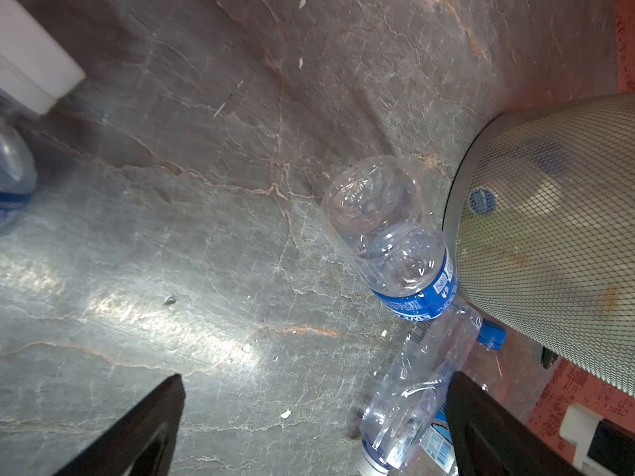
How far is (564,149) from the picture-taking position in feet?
0.684

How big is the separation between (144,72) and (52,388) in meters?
0.158

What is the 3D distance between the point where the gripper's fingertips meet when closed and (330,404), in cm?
18.9

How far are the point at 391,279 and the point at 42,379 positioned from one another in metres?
0.194

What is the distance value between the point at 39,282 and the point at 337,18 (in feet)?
0.693

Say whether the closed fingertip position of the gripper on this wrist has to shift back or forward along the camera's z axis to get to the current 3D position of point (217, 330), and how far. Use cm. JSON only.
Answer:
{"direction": "forward", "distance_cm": 8.2}

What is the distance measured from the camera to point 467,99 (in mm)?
246

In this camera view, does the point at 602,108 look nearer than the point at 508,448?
No

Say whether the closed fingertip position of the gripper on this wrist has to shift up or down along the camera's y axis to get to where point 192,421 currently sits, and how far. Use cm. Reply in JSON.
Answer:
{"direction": "down", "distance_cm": 6.9}

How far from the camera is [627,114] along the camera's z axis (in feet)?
0.631

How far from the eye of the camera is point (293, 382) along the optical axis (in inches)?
8.84

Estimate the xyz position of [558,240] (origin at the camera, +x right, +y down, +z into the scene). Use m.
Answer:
(0.180, 0.002, 0.201)

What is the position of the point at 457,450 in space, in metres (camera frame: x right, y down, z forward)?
(0.046, 0.066, 0.089)

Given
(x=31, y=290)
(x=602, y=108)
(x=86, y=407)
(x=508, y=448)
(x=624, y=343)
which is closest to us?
(x=508, y=448)

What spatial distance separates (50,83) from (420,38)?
8.80 inches

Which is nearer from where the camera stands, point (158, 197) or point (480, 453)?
point (480, 453)

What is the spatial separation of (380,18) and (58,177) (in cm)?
20.6

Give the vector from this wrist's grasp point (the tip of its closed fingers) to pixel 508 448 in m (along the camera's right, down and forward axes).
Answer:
(0.048, -0.001, -0.028)

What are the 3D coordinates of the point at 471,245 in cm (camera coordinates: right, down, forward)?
(14.6, 0.7, 25.4)

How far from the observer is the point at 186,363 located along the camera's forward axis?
0.566ft

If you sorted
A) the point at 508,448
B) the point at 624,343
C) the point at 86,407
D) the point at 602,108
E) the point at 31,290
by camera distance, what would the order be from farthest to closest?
1. the point at 602,108
2. the point at 624,343
3. the point at 86,407
4. the point at 31,290
5. the point at 508,448

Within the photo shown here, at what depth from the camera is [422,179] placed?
0.243 metres

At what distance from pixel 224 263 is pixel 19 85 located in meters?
0.112

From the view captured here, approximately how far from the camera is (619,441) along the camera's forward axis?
0.730 feet

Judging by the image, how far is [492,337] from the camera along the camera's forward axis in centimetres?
29.7

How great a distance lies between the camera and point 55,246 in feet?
0.410

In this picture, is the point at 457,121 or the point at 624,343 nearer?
the point at 624,343
